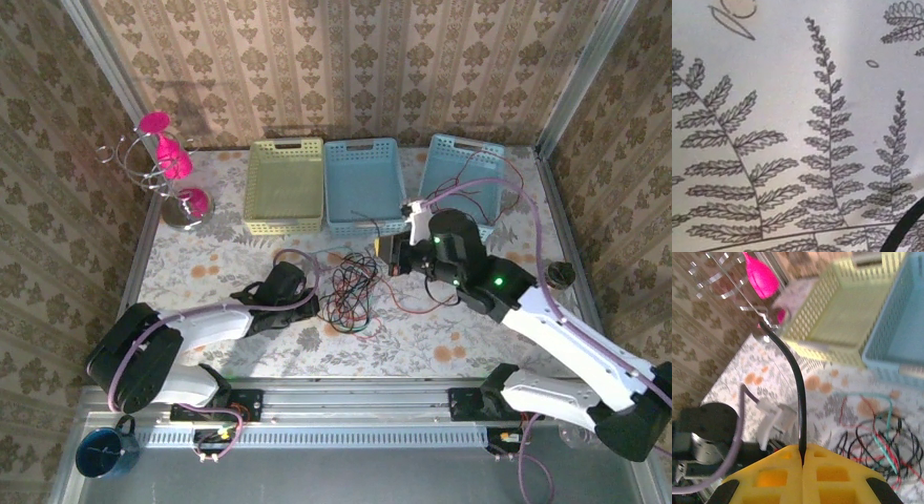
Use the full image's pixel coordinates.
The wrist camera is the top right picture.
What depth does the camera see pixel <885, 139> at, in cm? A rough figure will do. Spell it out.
eleven centimetres
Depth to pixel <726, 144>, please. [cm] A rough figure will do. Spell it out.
ten centimetres
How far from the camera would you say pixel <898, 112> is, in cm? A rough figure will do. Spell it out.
eleven centimetres
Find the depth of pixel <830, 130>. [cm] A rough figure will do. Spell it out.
ten centimetres
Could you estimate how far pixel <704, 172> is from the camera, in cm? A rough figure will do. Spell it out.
nine centimetres
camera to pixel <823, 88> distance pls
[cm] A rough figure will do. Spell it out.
ten centimetres
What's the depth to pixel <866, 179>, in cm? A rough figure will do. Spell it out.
eleven centimetres
